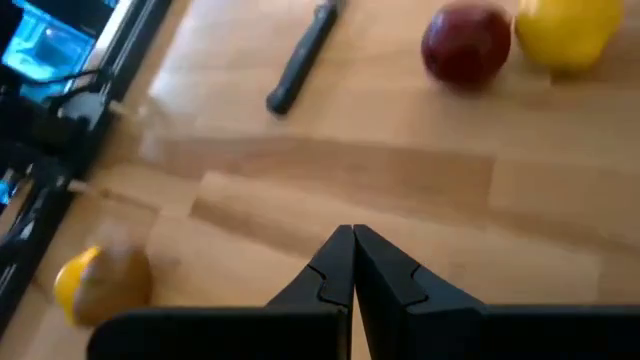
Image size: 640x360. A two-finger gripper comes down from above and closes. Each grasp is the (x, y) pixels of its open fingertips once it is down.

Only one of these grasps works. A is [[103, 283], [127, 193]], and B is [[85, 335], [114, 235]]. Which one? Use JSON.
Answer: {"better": "B", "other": "finger_hits_object"}

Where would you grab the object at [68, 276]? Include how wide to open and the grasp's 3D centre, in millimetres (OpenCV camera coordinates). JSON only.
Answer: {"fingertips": [[100, 341], [126, 239]], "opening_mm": 83, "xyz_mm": [-182, 92, 273]}

